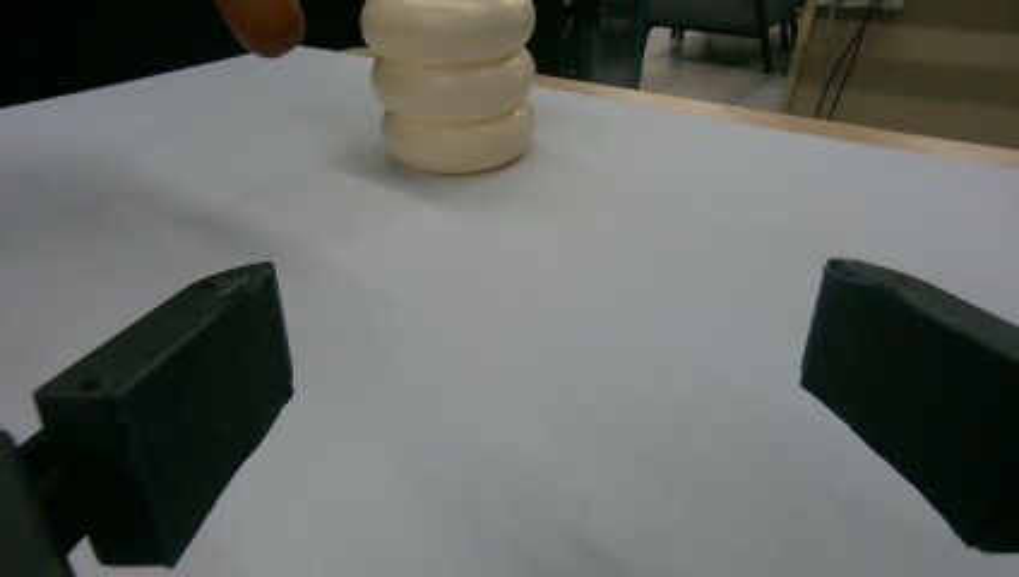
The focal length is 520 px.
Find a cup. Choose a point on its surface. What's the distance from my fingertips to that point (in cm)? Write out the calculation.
Where the fingertips would meet: pixel (549, 318), depth ≈ 11.2 cm
Cup: pixel (450, 78), depth ≈ 29.3 cm
Ahead = object depth - fingertip depth = 29.3 - 11.2 = 18.1 cm
Right of the fingertips ≈ -4.1 cm
Down from the fingertips ≈ -12.5 cm
Distance = √(ahead² + right² + down²) = √(18.1² + (-4.1)² + (-12.5)²) = 22.4 cm
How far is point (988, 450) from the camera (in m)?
0.06
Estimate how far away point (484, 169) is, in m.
0.33
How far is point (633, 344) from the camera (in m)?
0.20
